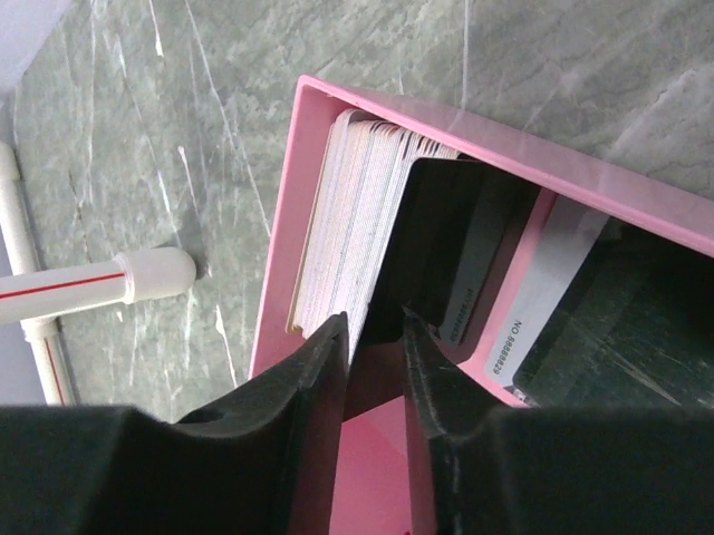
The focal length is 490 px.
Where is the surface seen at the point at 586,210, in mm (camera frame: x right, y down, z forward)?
(73, -18, 148)

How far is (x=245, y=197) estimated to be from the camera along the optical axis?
29.8cm

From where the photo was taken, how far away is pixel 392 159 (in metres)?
0.14

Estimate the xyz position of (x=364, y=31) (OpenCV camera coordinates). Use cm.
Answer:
(0.3, -10.5, 21.5)

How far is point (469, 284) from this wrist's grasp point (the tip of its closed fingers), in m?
0.04

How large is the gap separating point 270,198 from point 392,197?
0.516 feet

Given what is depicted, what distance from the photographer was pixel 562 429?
0.103 ft

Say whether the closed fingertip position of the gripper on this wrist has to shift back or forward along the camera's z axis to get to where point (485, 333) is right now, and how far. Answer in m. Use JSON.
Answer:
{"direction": "forward", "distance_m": 0.030}

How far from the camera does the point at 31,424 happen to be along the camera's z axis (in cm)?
3.4

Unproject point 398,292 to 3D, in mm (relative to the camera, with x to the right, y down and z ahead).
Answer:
(13, 7, 144)

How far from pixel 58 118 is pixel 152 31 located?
0.21 metres

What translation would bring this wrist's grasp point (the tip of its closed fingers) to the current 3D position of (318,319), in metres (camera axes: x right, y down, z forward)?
(-0.018, 0.000, 0.021)

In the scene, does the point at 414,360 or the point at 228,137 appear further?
the point at 228,137

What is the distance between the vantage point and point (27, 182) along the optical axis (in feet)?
1.94

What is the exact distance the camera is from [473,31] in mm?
179

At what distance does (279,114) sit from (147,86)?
15.0cm

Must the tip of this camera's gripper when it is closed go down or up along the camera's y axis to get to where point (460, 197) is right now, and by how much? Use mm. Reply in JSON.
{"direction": "up", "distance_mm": 38}

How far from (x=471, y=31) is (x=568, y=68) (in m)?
0.04

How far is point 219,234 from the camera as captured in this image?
12.78 inches

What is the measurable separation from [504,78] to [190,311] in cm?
28.4

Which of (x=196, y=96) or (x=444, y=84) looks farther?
(x=196, y=96)

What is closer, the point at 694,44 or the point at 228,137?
the point at 694,44

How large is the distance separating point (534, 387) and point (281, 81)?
0.20 m

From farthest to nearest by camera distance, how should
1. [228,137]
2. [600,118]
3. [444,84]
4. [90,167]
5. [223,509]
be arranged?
[90,167] > [228,137] > [444,84] > [600,118] > [223,509]

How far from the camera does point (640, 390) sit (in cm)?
14.4

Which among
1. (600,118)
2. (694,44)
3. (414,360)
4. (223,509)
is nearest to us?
(223,509)

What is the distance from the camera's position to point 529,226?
0.534ft
